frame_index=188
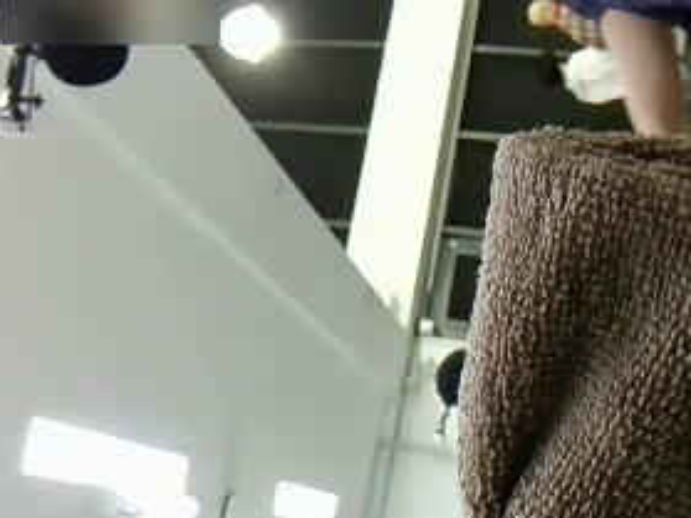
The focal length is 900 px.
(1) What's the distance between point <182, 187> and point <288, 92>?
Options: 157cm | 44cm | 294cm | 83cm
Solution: 294cm
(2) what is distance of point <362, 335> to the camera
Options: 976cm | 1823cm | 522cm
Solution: 522cm
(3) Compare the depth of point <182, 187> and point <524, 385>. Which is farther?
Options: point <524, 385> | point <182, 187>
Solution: point <182, 187>
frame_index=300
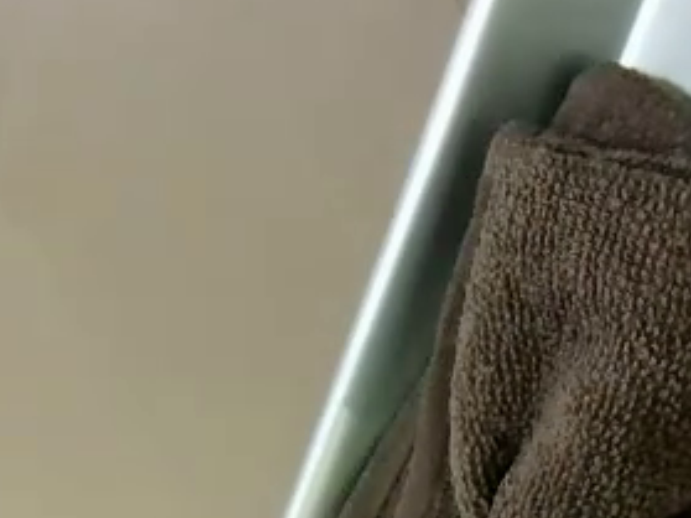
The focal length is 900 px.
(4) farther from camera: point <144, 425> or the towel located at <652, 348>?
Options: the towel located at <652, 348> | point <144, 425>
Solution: point <144, 425>
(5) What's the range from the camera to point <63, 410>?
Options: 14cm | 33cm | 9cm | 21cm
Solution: 33cm
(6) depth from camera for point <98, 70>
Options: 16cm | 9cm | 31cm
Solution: 31cm
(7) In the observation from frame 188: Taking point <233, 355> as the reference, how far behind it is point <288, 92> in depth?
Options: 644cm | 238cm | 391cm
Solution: 238cm
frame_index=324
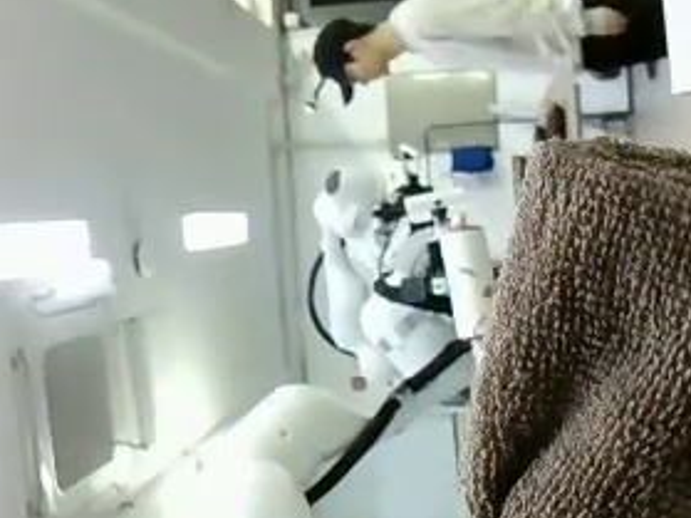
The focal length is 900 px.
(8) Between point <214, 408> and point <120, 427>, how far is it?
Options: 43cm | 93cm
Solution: 93cm
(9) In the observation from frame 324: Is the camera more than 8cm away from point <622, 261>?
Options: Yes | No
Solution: Yes
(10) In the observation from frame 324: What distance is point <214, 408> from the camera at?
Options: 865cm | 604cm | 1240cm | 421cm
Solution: 421cm
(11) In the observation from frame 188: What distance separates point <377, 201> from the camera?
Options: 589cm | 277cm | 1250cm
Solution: 589cm
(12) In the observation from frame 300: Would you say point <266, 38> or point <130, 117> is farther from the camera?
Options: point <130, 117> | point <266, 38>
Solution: point <130, 117>
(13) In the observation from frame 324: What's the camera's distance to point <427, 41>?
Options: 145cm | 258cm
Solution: 258cm
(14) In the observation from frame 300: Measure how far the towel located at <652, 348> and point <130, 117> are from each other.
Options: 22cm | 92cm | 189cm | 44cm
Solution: 22cm
